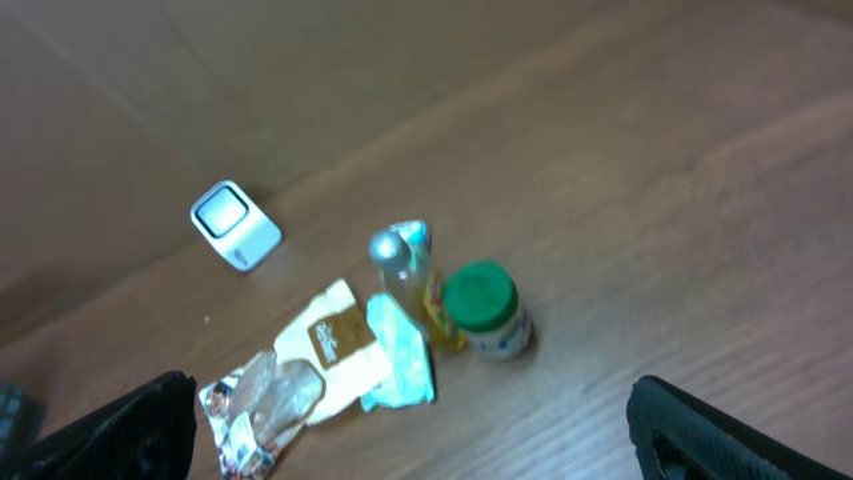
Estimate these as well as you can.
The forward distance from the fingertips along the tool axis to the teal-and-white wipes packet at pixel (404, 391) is 0.262 metres.
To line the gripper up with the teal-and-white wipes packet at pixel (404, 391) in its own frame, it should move 0.020 metres to the left and 0.251 metres down.
